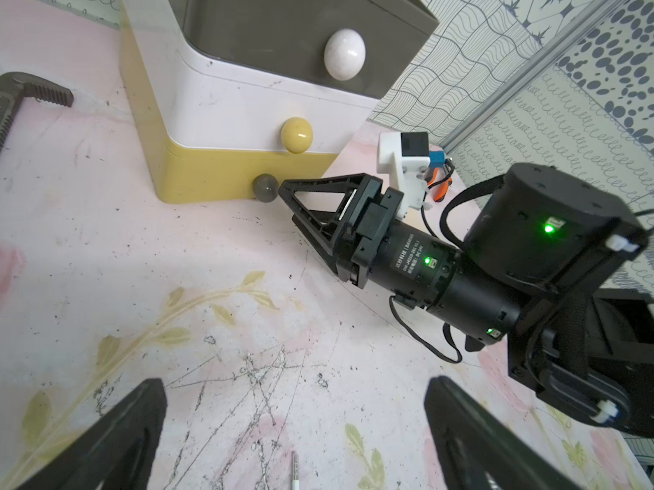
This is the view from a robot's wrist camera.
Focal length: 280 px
Operator: In the wrist camera image, what side-to-side and up-down translation aligns the tool tip with the white knob?
Robot: Move 3.4 centimetres to the right and 10.8 centimetres up.
Operator: How far ahead of the fingertips is the white knob, measured along the gripper's pointing direction?
Robot: That'd be 15.6 centimetres.
